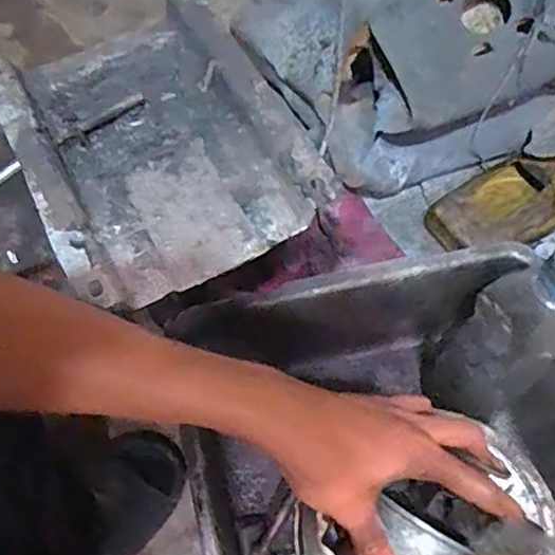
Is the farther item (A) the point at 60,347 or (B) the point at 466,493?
(B) the point at 466,493

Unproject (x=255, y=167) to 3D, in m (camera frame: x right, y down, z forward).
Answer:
(-0.016, -0.075, 0.436)

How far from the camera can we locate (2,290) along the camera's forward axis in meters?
0.273

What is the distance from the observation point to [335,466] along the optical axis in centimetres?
31.6

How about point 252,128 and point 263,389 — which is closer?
point 263,389

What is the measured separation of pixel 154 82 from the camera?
480 mm

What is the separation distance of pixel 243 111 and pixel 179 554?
0.491 metres

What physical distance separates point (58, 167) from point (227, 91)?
5.26 inches

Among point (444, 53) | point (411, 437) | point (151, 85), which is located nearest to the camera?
point (411, 437)

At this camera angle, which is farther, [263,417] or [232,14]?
[232,14]

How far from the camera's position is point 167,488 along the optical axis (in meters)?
0.668

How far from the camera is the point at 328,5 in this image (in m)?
0.857

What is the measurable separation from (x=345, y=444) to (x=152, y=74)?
316 mm

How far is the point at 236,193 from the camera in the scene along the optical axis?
434mm

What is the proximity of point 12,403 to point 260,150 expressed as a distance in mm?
239

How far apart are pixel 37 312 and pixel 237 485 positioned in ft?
1.072

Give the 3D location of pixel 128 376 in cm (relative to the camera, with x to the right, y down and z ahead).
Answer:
(-6.9, 4.6, 28.7)

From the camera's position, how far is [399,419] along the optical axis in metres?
0.355

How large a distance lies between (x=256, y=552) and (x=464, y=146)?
635 mm

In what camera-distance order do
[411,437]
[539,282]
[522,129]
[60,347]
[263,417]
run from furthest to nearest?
[522,129] > [539,282] > [411,437] > [263,417] > [60,347]

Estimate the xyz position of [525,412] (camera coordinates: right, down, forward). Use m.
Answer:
(0.202, 0.111, 0.536)

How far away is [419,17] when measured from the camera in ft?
2.603

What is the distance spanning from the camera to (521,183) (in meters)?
0.893
